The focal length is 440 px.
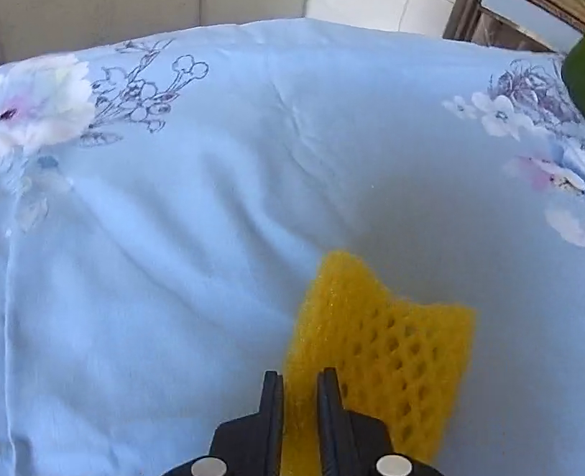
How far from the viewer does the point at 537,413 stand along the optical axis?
0.141m

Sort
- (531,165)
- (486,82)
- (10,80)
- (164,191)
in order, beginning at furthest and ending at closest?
(486,82) > (531,165) > (10,80) > (164,191)

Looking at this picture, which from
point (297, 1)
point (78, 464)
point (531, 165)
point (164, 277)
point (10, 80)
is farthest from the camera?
point (297, 1)

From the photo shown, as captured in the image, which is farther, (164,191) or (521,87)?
(521,87)

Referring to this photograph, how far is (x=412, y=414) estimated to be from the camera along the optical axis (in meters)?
0.121

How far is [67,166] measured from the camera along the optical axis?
181mm

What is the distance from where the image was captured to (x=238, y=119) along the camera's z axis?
8.41 inches

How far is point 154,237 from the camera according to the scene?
166 mm

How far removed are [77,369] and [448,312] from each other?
12.5 cm

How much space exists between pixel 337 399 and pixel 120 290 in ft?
0.292

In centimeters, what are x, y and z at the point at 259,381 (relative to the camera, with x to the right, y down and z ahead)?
(-1.1, 4.6, 13.8)

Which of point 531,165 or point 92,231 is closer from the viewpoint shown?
point 92,231

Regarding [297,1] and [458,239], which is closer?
[458,239]

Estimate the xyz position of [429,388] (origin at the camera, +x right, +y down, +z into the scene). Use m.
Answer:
(0.042, 0.046, 0.126)

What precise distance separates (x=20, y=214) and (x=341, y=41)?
210 millimetres

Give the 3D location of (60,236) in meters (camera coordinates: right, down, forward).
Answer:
(-0.091, -0.002, 0.158)

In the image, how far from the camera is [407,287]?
16.9cm

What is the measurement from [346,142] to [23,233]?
0.505 feet

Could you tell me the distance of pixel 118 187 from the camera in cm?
17.9

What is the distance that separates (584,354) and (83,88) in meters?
0.279

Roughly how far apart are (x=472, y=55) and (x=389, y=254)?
20.6 centimetres

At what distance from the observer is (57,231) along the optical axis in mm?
159

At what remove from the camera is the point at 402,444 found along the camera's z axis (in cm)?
11.7
